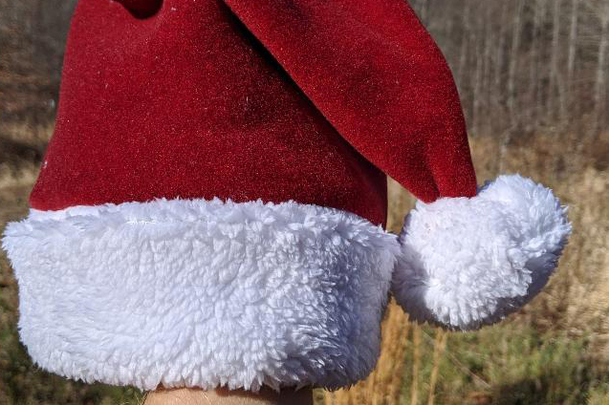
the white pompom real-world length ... 11.1cm.
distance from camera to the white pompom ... 58.4cm.
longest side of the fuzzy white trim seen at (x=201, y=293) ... 19.4cm.
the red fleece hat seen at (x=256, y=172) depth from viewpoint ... 57.2cm.
